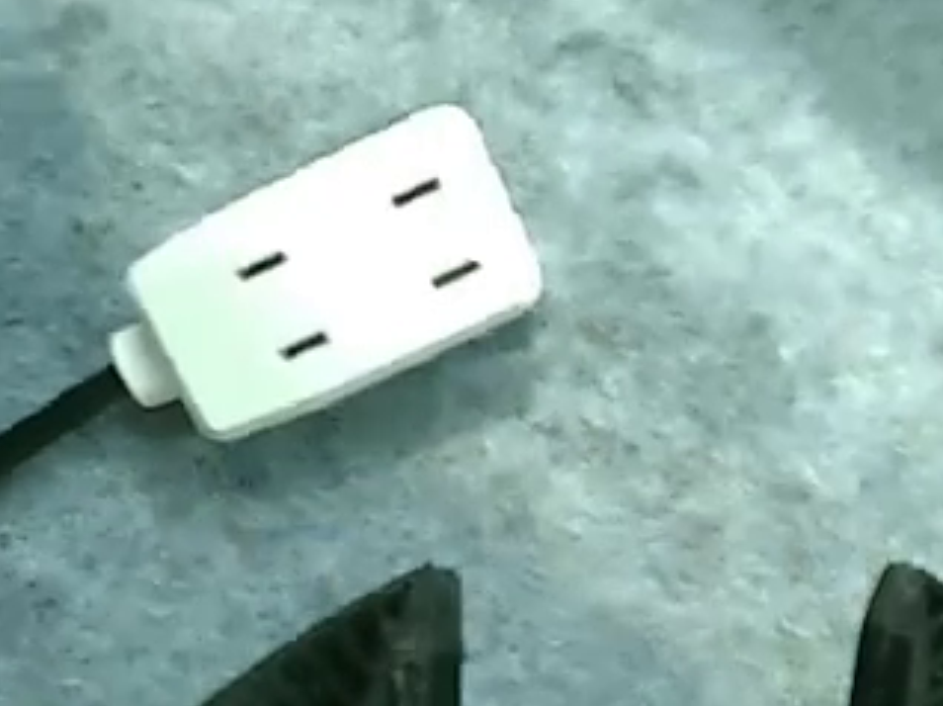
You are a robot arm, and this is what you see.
- Can I get the width of the white socket? Roughly is fine. Reply in plain English.
- A gripper closing on the white socket needs an opening of about 3 cm.
- From the image, estimate how long the white socket really is. Roughly is fine. Reply in plain English.
- In the real world, the longest dimension of the white socket is about 6 cm.
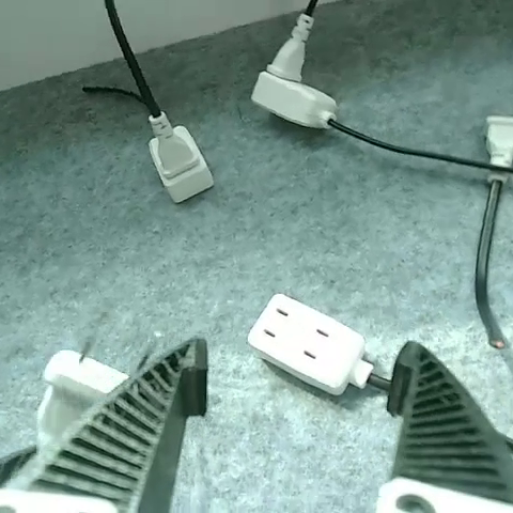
- Can I get the width of the white outlet socket? Roughly is fine. Reply in plain English.
- A gripper closing on the white outlet socket needs an opening of about 3 cm.
- From the image, estimate how long the white outlet socket really is. Roughly is fine. Reply in plain English.
- In the real world, the longest dimension of the white outlet socket is about 6 cm.
